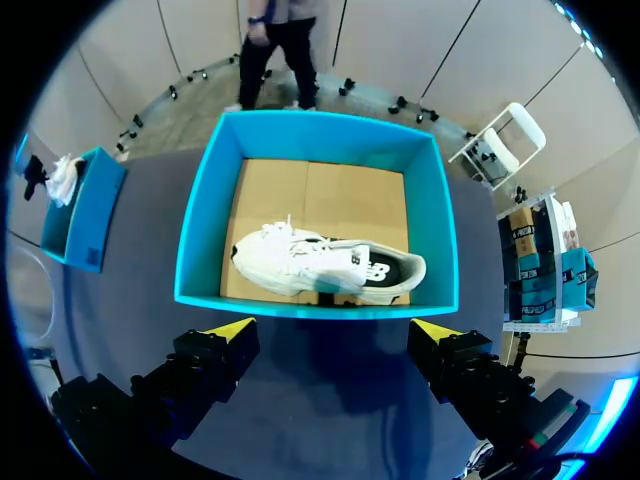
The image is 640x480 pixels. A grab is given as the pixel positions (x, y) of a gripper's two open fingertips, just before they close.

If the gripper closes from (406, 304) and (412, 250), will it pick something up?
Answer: No

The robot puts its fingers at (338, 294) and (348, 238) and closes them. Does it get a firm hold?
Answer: Yes

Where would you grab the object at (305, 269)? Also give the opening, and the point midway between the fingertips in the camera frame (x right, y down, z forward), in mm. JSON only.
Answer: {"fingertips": [[340, 237], [340, 297]], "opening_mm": 82, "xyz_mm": [9, 28, 286]}

